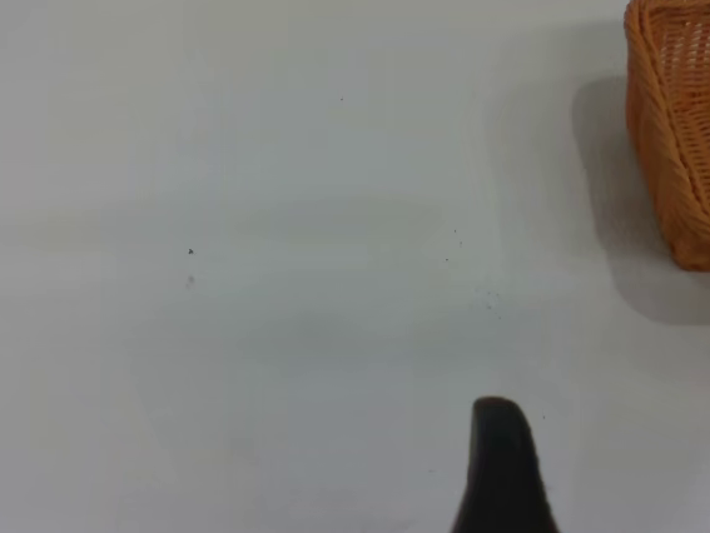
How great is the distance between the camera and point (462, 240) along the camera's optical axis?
1.643 ft

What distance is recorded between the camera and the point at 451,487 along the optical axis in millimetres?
422

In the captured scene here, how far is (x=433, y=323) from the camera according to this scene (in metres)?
0.47

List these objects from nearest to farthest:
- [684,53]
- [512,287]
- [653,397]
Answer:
[653,397]
[512,287]
[684,53]

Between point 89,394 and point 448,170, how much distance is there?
0.27 m

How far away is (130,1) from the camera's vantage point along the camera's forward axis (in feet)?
1.95

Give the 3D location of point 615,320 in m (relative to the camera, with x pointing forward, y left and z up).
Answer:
(0.475, -0.162, -0.034)

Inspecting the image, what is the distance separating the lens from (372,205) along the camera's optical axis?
1.682 ft

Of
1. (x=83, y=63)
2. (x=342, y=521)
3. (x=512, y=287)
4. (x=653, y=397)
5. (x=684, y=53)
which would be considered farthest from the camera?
(x=83, y=63)

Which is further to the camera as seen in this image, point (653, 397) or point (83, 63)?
point (83, 63)

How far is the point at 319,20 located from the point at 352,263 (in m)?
0.21

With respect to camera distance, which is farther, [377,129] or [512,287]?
[377,129]

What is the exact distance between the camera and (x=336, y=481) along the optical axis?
0.42 m

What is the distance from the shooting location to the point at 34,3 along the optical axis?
1.929ft

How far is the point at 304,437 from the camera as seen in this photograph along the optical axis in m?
0.43

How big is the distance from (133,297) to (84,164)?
0.355ft

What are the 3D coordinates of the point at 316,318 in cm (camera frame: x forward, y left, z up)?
(47.0, 2.4, -3.2)

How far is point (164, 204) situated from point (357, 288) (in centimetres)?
14.0

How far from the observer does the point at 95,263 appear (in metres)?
0.48

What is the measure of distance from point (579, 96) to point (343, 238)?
0.696ft

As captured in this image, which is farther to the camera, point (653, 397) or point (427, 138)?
point (427, 138)

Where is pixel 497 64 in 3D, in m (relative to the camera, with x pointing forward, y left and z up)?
(0.577, -0.107, 0.152)

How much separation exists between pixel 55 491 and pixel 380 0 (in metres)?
0.42
